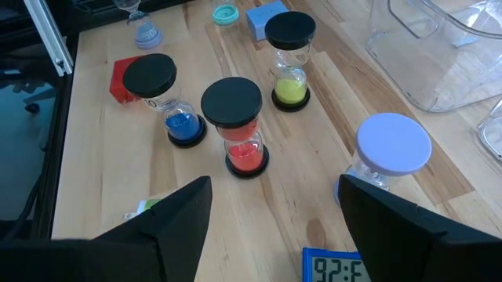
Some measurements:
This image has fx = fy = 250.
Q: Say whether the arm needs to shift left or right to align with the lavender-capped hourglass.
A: Looks like right.
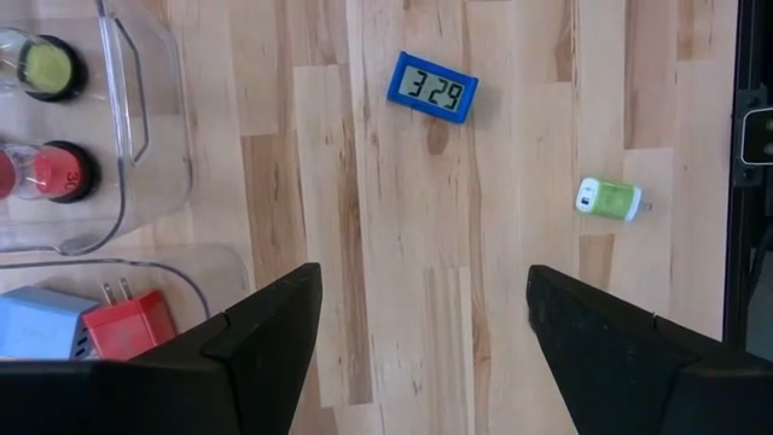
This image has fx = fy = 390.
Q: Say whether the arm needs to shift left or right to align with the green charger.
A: Looks like right.
